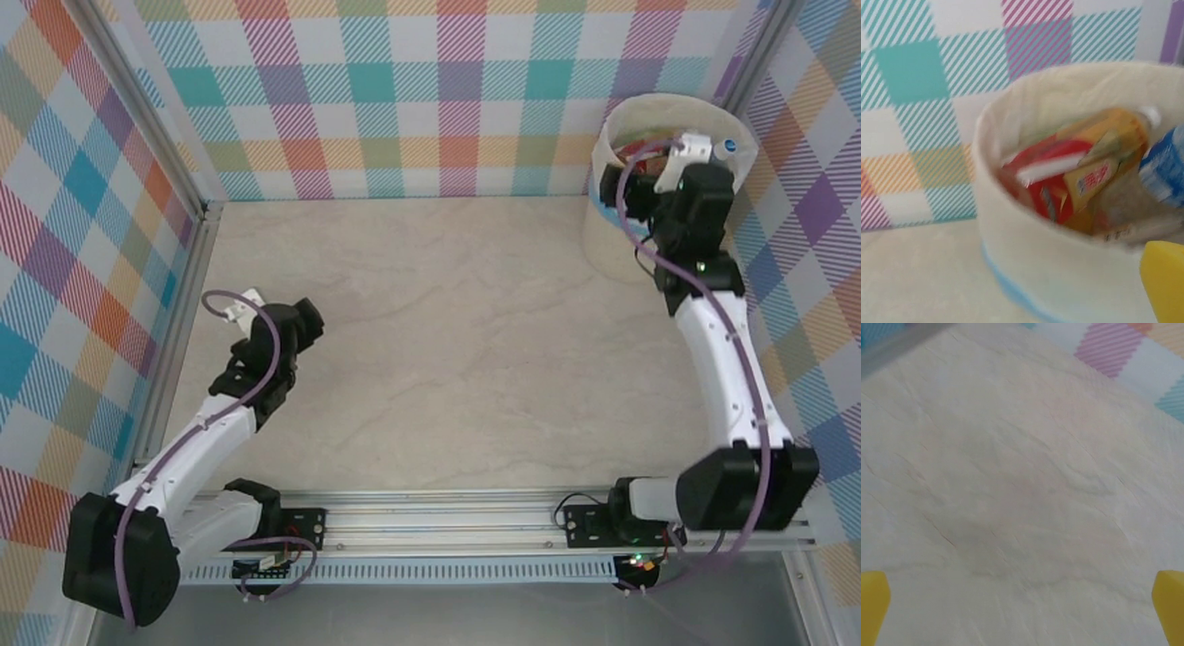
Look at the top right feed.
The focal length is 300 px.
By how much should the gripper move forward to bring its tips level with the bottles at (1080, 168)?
Around 15.4 cm
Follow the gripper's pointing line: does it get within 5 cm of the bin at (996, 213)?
No
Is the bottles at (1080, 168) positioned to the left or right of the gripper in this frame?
Right
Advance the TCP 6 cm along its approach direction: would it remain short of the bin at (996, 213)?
Yes
